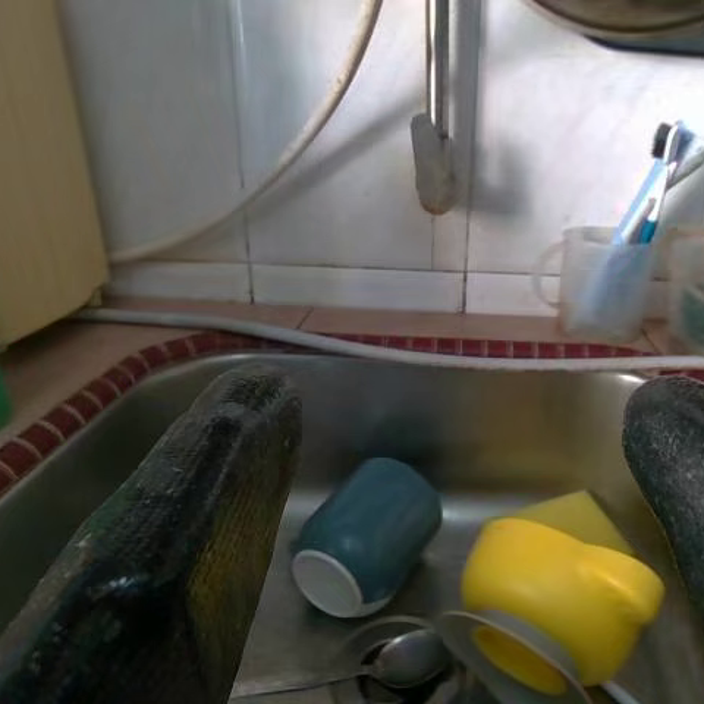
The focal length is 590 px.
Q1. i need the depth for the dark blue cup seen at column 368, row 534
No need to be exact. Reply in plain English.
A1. 39 cm from the camera.

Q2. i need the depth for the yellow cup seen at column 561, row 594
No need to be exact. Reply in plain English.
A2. 31 cm from the camera.

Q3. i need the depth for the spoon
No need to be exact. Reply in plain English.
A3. 37 cm from the camera.

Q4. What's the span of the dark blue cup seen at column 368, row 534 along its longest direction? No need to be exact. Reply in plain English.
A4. Probably 11 cm.

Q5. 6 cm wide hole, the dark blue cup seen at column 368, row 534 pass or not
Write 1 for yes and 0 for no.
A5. 0

